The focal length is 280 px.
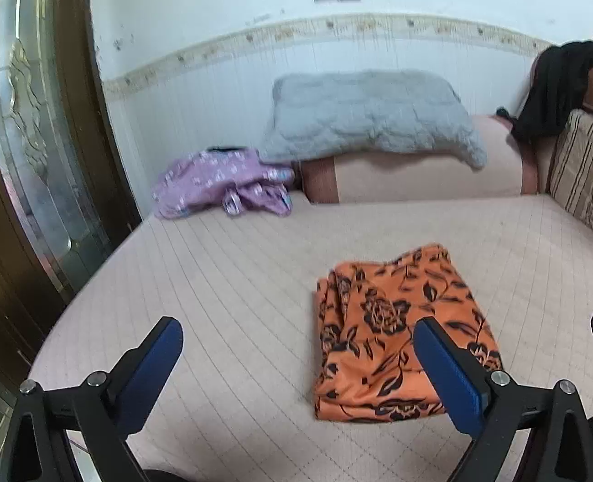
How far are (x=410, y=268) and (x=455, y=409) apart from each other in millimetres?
369

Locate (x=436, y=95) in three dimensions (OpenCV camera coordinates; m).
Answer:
(0.414, -0.429, 0.667)

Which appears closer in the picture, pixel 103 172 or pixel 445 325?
pixel 445 325

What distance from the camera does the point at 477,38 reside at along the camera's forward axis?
695 millimetres

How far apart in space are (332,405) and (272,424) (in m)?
0.080

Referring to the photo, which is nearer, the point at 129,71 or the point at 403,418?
the point at 403,418

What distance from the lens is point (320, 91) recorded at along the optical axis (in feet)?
2.523

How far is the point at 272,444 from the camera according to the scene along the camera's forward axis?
0.257m

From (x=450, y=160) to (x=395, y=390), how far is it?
0.685 meters

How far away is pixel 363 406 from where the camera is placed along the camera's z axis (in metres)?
0.259

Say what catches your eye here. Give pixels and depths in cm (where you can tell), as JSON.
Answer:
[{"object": "grey quilted pillow", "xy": [370, 117], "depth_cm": 66.5}, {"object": "crumpled purple garment", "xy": [224, 186], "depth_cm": 74.0}, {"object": "pink quilted bed", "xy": [224, 291], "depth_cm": 51.1}, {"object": "wooden glass door", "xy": [23, 145]}]

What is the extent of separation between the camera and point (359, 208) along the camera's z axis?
2.469 feet

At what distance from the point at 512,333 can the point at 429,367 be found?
374 mm

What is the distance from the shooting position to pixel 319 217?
733mm

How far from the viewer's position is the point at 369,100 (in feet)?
2.303

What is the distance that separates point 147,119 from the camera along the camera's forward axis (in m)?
1.065

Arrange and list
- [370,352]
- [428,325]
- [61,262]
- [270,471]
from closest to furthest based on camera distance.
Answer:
[428,325] < [270,471] < [370,352] < [61,262]

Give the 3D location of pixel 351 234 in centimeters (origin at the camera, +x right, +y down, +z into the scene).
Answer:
(12.6, -1.4, 63.3)
